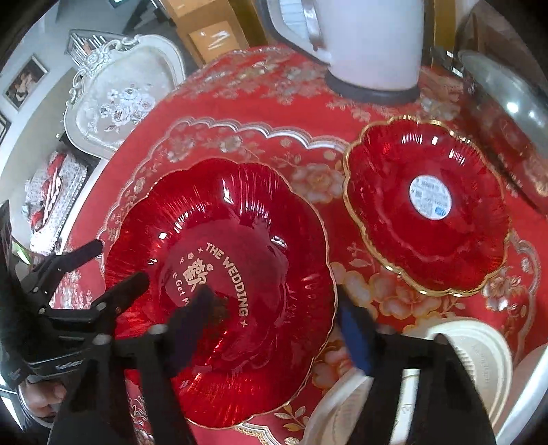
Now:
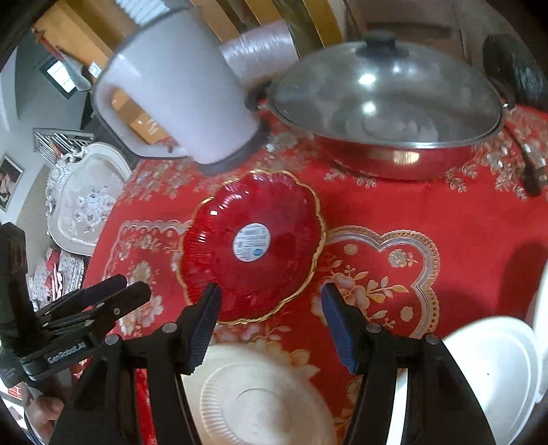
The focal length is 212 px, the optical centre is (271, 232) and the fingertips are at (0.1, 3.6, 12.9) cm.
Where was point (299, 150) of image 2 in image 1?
[458, 127]
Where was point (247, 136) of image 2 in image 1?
[407, 83]
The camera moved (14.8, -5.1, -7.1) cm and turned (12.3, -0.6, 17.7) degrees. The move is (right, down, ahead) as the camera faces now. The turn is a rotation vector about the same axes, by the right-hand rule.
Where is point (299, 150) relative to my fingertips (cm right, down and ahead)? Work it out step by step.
In image 1: (458, 127)
Lens distortion: too large to triangulate
Depth by eye ≈ 25.6 cm
Right of the camera ≈ 3.6 cm
Down from the camera ≈ -10.6 cm
From the fingertips = (right, down, depth) − fingertips = (3.6, -10.6, 25.6) − (0.1, 3.6, 12.9) = (3.5, -14.2, 12.7) cm
If I closed now, would that point be between the fingertips? no
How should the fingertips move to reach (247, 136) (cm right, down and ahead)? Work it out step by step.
In image 1: (407, 83)
Lens distortion: too large to triangulate
Depth by eye ≈ 27.8 cm
Right of the camera ≈ -3.4 cm
Down from the camera ≈ -13.6 cm
From the fingertips = (right, down, depth) − fingertips = (-3.4, -13.6, 27.8) − (0.1, 3.6, 12.9) = (-3.5, -17.2, 14.9) cm
If I closed now, would that point be between the fingertips? no
